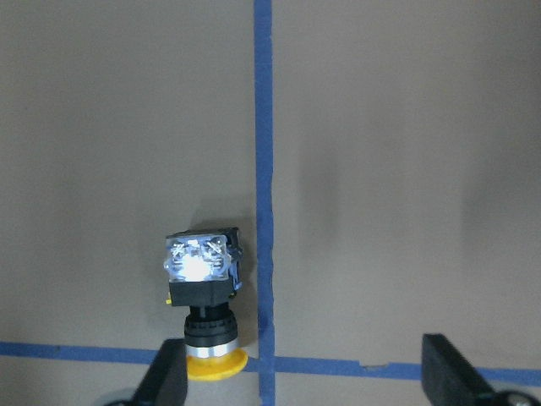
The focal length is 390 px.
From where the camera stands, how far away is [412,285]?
0.219 m

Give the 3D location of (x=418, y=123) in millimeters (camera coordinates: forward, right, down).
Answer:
(211, 79, -43)

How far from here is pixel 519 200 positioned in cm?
20.6

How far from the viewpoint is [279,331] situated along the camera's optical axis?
0.233m

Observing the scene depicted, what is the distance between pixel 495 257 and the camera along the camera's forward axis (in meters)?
0.211

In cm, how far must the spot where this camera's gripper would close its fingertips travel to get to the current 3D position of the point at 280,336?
7.6

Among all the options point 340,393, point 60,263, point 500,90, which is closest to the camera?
point 500,90

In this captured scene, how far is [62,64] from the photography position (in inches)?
9.46

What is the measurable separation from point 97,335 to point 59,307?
31 millimetres

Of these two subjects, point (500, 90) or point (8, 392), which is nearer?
point (500, 90)

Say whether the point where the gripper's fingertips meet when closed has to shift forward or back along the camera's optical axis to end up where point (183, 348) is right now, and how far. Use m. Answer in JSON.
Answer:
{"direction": "back", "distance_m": 0.018}

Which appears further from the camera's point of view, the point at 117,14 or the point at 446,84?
the point at 117,14

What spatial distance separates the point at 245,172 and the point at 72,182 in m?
0.112

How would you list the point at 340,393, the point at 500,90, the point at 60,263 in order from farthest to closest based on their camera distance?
the point at 60,263 > the point at 340,393 > the point at 500,90

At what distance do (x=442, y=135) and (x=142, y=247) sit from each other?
0.185 m

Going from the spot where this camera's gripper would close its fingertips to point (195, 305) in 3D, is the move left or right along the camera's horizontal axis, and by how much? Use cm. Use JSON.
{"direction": "left", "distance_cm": 5.2}

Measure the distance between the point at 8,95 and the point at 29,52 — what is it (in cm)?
3.0

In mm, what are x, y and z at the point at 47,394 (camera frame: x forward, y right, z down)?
(263, -151, 128)

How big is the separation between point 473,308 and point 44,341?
0.268m

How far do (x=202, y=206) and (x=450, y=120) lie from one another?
146mm

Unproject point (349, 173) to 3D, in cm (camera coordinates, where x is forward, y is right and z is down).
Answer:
(21.9, 4.3, -1.7)

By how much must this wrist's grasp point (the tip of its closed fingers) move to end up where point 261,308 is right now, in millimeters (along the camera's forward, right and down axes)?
(73, -18, 4)

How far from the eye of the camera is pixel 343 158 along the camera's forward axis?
21.9 centimetres

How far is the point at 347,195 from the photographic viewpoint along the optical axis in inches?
8.67

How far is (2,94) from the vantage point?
24.9cm

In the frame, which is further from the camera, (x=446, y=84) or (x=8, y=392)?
(x=8, y=392)

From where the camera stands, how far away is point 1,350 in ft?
0.871
